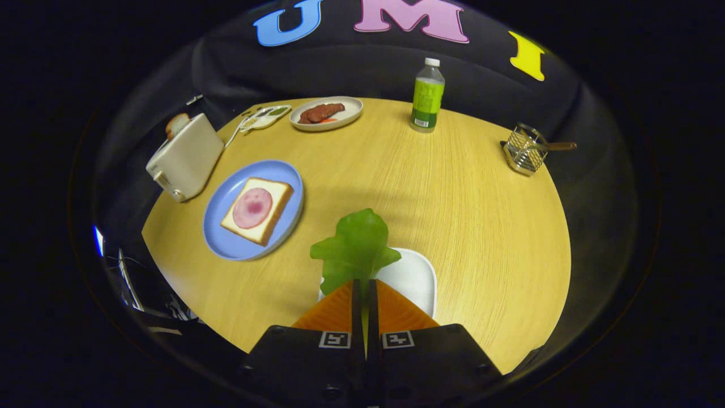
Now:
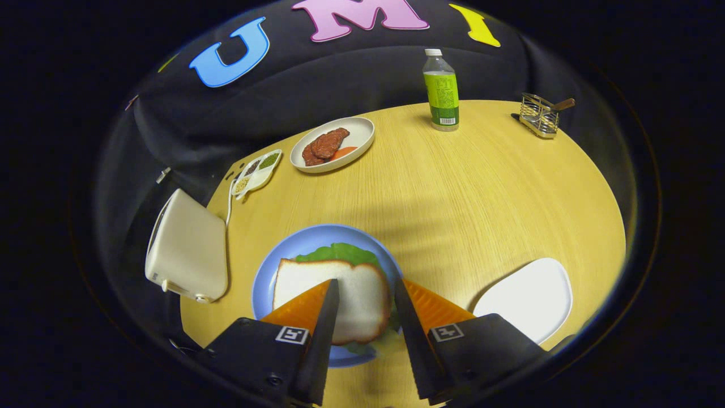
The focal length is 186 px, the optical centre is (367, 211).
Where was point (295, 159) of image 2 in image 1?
[294, 116]
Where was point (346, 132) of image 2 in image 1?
[342, 108]
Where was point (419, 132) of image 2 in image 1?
[396, 125]
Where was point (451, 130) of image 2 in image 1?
[422, 132]
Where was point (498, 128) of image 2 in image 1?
[470, 145]
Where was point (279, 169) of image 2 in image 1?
[281, 119]
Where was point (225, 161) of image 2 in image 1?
[248, 101]
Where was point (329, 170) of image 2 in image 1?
[310, 131]
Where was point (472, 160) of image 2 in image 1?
[416, 156]
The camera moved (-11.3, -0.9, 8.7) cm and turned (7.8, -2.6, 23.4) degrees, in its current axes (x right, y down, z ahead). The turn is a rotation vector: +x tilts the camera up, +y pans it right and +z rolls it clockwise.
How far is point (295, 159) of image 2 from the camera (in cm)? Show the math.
Same point in image 1: (294, 116)
Lens distortion: too large to triangulate
Depth by eye ≈ 39.1 cm
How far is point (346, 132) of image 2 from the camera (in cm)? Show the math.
Same point in image 1: (342, 108)
Lens distortion: too large to triangulate
Depth by eye ≈ 40.8 cm
